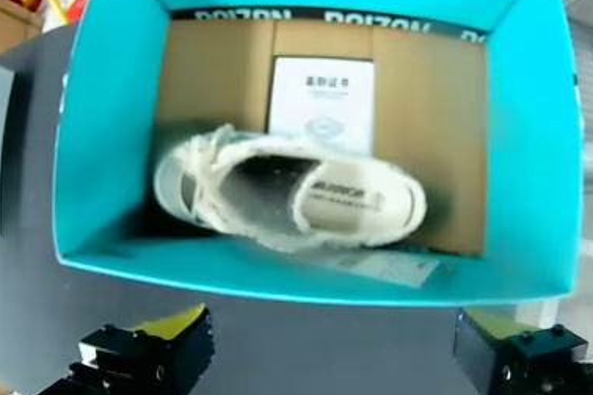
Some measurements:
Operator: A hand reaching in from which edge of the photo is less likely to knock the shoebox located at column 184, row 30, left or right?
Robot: right
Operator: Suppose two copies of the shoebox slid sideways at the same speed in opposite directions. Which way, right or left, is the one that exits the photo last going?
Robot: right
